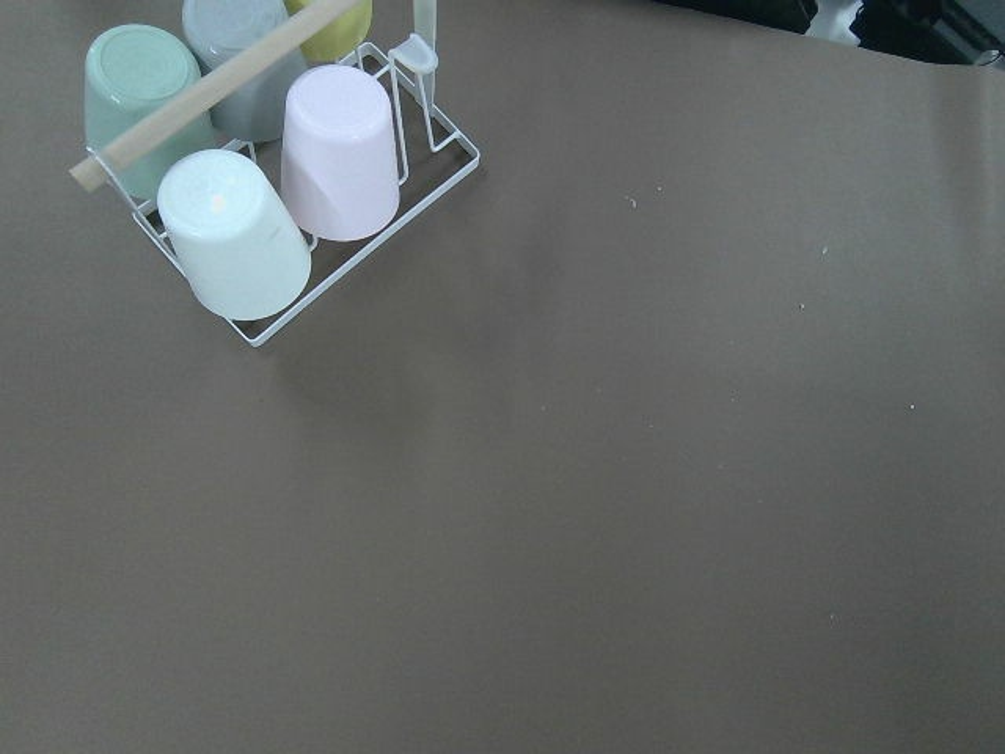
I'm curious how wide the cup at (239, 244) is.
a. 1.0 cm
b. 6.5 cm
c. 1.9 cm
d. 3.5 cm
b
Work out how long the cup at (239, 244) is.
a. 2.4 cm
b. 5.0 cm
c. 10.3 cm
c
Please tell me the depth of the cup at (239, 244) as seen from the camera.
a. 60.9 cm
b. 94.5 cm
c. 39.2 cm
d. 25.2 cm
c
